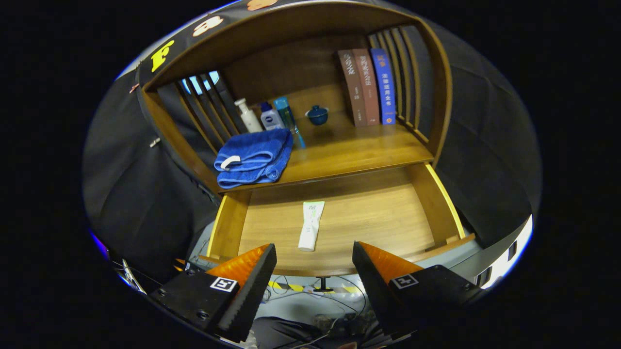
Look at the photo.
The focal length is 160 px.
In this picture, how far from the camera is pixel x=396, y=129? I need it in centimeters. Its depth is about 37.5 centimeters.
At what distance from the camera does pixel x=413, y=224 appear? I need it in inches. Estimated at 11.6 inches.
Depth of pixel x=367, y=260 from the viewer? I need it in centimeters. Roughly 10.2 centimeters.
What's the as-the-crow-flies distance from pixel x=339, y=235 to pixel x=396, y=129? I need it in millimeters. About 346 millimeters.
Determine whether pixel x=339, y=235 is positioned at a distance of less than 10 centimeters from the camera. Nope.
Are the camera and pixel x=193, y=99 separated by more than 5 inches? Yep.
